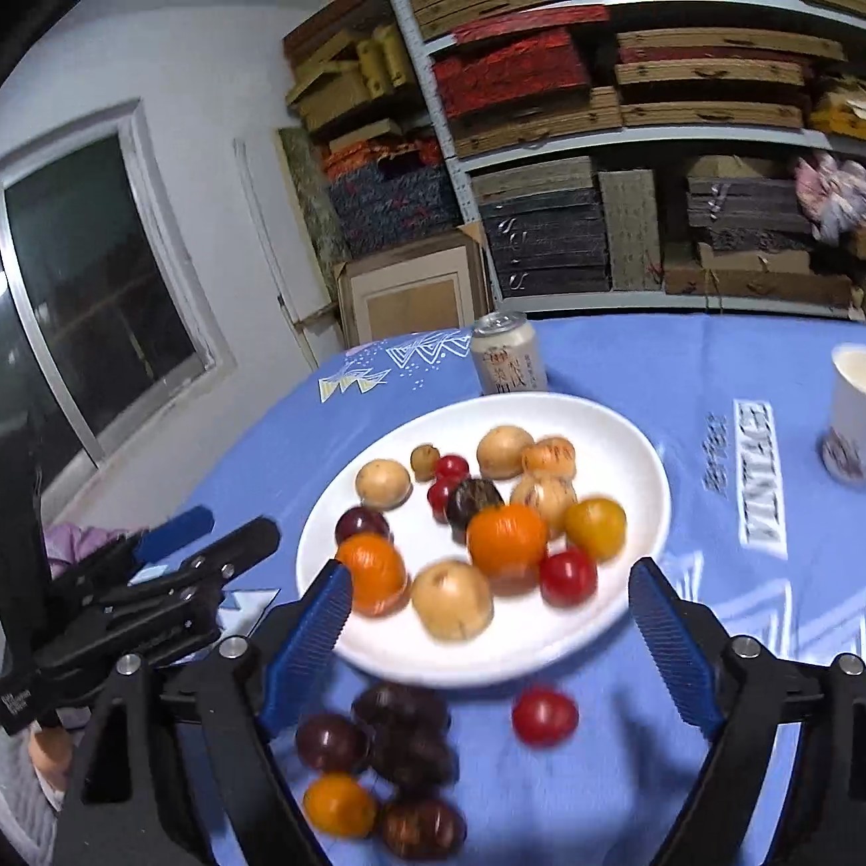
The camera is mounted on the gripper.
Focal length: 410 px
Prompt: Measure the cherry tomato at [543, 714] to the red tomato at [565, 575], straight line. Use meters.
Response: 0.074

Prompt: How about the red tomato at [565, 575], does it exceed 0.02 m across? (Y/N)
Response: Y

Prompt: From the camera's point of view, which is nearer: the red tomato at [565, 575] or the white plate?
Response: red tomato

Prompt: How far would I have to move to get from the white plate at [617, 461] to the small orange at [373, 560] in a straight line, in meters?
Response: 0.177

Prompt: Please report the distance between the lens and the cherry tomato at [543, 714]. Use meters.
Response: 0.157

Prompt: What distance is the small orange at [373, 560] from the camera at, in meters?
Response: 0.225

